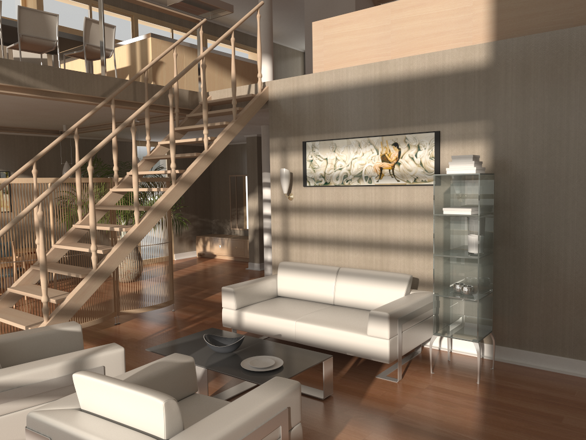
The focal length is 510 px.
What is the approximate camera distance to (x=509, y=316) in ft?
14.2

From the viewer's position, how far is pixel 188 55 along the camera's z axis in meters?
7.48

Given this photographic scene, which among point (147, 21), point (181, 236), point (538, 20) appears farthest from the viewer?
point (181, 236)

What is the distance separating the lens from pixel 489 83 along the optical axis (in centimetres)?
428

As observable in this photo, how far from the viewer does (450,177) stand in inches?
167

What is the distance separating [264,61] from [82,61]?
9.74 feet

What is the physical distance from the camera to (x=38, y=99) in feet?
17.7

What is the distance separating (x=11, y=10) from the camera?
814 cm

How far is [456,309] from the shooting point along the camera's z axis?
4306 millimetres

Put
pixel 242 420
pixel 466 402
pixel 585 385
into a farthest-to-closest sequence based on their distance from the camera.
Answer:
1. pixel 585 385
2. pixel 466 402
3. pixel 242 420

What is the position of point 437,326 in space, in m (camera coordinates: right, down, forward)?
(1.17, 0.86, 4.13)

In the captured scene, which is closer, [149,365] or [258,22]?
[149,365]

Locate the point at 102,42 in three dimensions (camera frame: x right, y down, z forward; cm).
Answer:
(-198, -185, 529)

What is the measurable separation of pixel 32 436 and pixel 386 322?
242 cm

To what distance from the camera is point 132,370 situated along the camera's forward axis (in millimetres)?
2682

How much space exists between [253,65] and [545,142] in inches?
223

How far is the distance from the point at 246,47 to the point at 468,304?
9.42 m

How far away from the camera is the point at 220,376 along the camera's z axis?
4109 mm

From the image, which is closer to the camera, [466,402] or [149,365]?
[149,365]

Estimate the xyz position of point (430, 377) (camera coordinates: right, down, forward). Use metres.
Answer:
(1.09, 1.24, 4.02)

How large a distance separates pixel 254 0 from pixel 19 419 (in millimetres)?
9003

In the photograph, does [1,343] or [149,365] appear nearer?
[149,365]

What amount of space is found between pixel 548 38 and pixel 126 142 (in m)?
7.54
